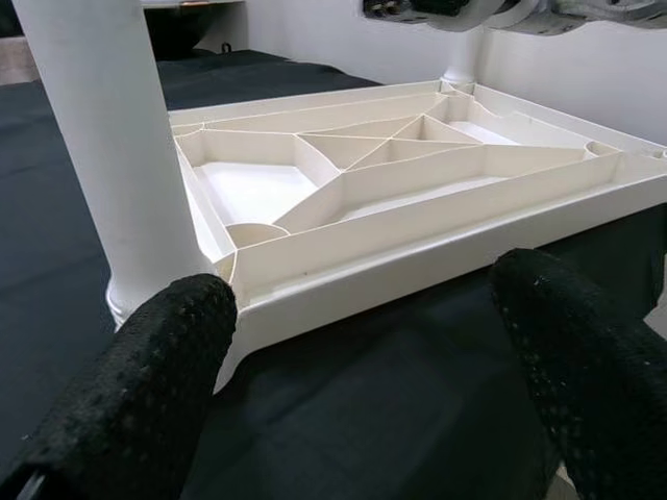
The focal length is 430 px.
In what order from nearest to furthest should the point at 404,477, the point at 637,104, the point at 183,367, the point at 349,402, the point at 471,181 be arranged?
the point at 183,367, the point at 404,477, the point at 349,402, the point at 471,181, the point at 637,104

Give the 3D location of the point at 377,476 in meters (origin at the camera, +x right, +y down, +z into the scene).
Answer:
(0.017, 0.102, 0.187)

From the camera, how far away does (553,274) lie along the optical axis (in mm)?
81

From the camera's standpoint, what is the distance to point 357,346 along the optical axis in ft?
0.81

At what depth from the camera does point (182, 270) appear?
172 mm

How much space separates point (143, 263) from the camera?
161mm

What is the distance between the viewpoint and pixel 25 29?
0.12 meters

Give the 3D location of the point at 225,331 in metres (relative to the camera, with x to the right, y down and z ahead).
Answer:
(-0.026, 0.019, 0.096)

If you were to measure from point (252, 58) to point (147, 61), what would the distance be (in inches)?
30.03

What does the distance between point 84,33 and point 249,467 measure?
176mm

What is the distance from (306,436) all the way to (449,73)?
1.903ft

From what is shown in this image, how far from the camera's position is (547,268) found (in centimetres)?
8.4

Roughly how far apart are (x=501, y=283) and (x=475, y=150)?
332 mm

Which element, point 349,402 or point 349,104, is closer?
point 349,402

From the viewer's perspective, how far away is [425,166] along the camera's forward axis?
0.38 meters

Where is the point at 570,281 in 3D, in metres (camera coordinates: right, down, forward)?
(0.043, 0.007, 0.078)

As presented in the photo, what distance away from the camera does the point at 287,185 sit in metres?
0.39

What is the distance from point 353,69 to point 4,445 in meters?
0.75

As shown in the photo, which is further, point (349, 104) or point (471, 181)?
point (349, 104)

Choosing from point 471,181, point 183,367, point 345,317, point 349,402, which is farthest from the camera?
point 471,181

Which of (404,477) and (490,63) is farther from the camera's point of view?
(490,63)

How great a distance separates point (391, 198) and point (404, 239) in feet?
0.28

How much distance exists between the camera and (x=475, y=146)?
39.8 cm
